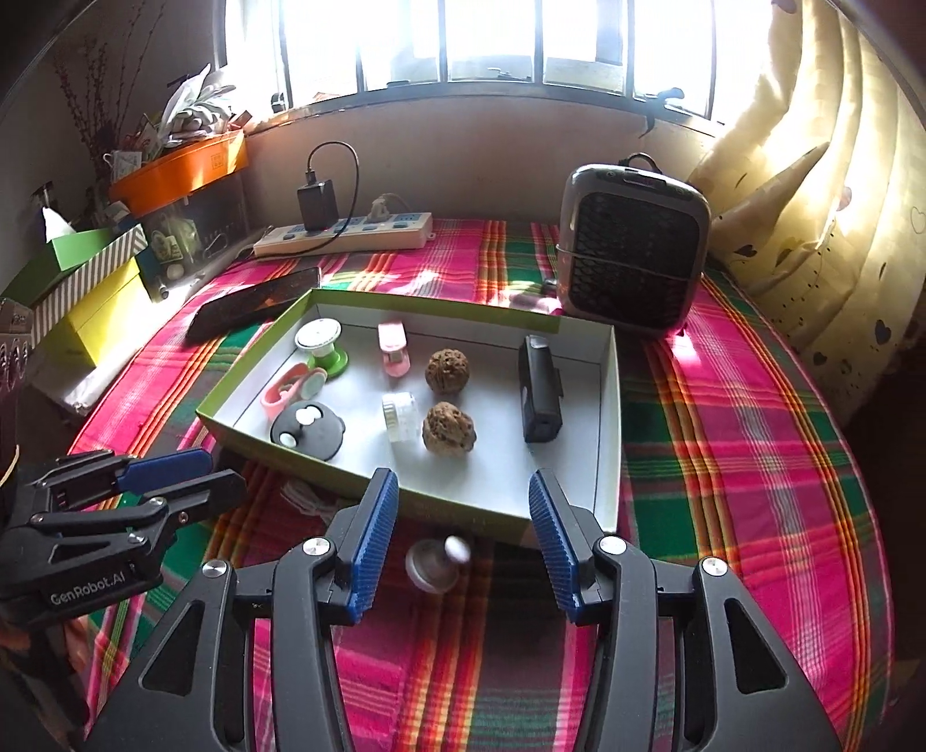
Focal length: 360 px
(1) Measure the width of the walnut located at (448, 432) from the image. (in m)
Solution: 0.029 meters.
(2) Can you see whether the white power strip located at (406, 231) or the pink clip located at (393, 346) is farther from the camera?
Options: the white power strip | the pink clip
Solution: the white power strip
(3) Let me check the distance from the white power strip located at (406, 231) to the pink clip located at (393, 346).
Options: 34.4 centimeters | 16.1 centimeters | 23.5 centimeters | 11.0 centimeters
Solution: 23.5 centimeters
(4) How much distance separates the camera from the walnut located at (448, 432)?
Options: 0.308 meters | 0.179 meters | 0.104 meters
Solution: 0.179 meters
